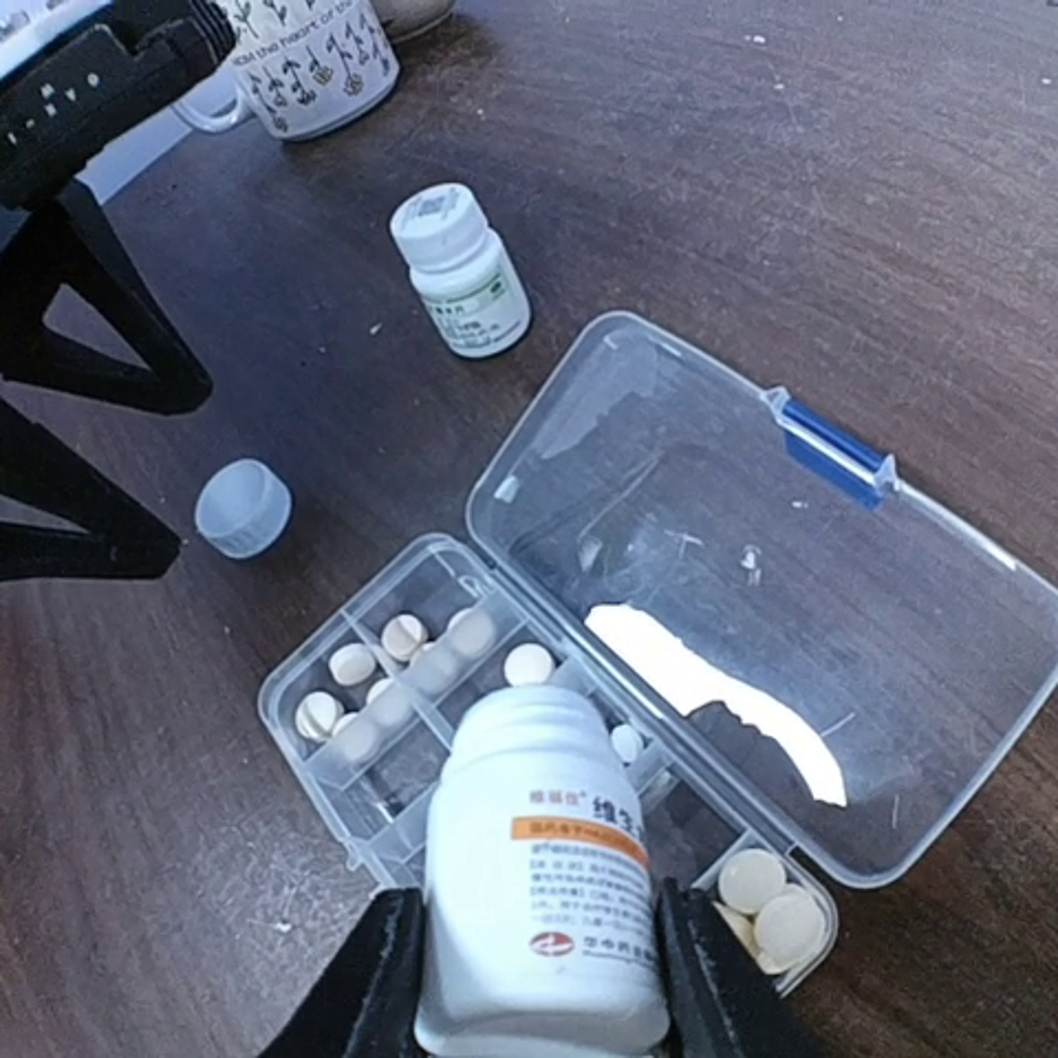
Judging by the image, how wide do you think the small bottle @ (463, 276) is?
~0.028 meters
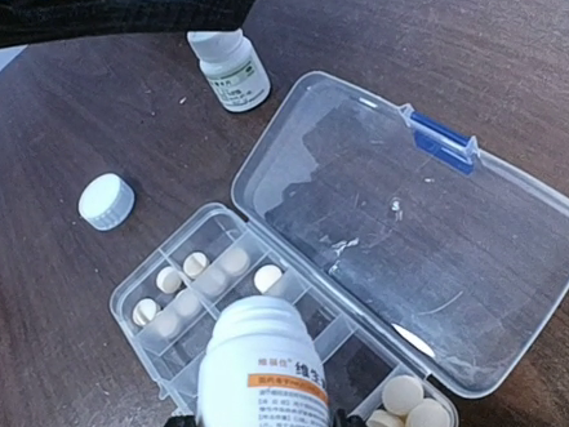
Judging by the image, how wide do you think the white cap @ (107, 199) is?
~0.028 meters
